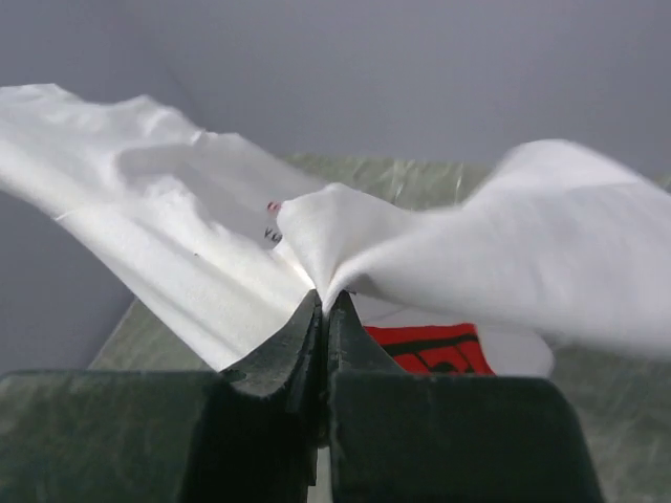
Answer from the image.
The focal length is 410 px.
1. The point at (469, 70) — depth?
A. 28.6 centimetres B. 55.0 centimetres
B
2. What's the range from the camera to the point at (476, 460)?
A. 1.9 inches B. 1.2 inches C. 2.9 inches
B
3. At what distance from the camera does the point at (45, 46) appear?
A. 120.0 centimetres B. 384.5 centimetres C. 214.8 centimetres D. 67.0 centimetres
D
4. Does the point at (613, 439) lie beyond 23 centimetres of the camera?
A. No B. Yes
B
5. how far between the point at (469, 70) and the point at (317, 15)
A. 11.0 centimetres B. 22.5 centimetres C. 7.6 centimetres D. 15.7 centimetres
B
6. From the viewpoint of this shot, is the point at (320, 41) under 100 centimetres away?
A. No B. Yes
B
